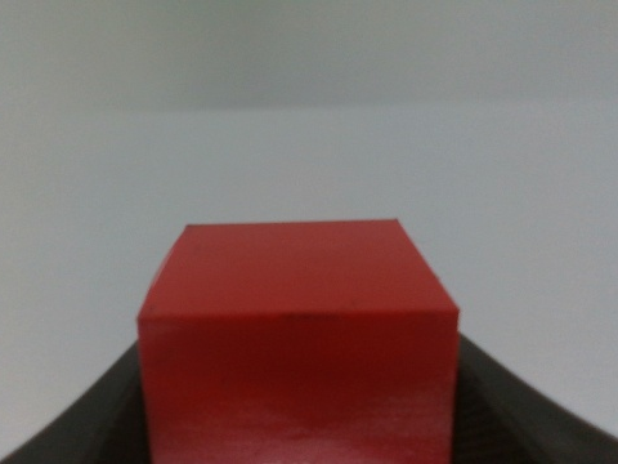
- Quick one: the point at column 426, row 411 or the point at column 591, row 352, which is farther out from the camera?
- The point at column 591, row 352.
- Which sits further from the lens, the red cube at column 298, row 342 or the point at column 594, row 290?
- The point at column 594, row 290.
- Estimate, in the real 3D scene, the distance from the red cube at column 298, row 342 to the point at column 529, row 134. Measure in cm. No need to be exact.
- ~15 cm.
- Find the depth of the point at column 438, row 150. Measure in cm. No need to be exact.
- ~21 cm.
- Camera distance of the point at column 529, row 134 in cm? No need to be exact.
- ~21 cm.
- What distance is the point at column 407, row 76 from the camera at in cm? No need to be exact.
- ~20 cm.
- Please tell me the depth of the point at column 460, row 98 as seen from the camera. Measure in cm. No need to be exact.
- ~21 cm.
